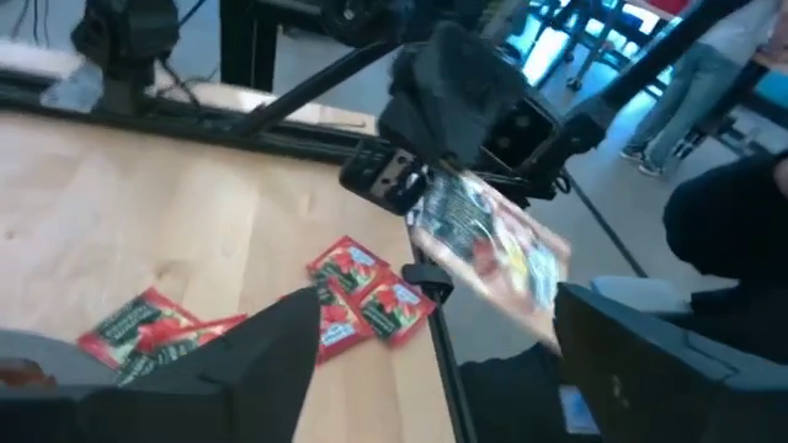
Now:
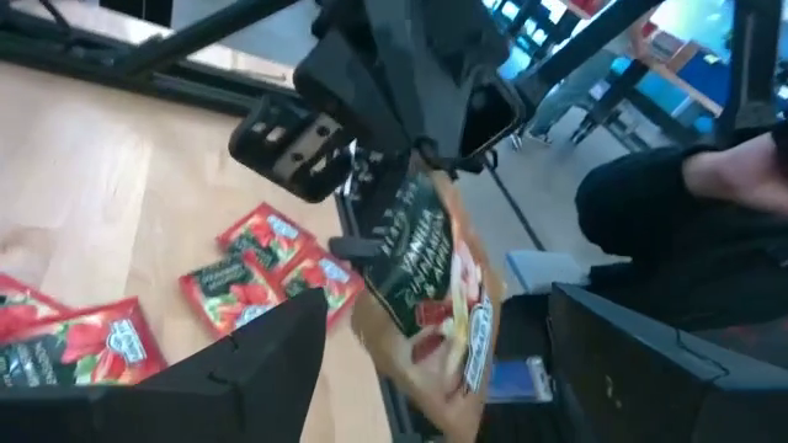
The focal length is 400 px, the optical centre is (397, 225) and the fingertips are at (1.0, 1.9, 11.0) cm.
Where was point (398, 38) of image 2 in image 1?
[434, 92]
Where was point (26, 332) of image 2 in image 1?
[174, 337]
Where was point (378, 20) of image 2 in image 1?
[423, 82]
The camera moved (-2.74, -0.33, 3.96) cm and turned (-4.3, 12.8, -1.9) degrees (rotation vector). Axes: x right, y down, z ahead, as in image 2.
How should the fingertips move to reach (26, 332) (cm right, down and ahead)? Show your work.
In image 1: (174, 337)
Lens distortion: small
Corrected for the turn = (174, 337) rotated by (4.3, -12.8, 1.9) degrees = (40, 311)
Disparity in y = 311 - 332 = -21 px
Pixels from centre = 311 - 225 = 86 px
Depth = (focal length × move down - pixels from centre × move ahead) / disparity = (400 × (-0.33) - 86 × 3.96) / (-21) = (-132 - 340.56) / (-21) = -472.56 / (-21) = 22.5 cm
Right of the camera ≈ -21.2 cm
Down from the camera ≈ 6.1 cm
Offset = (right, down, depth) - fingertips = (-21.2, 6.1, 22.5) - (1.0, 1.9, 11.0) = (-22.2, 4.2, 11.5) cm
Between the fingers? no
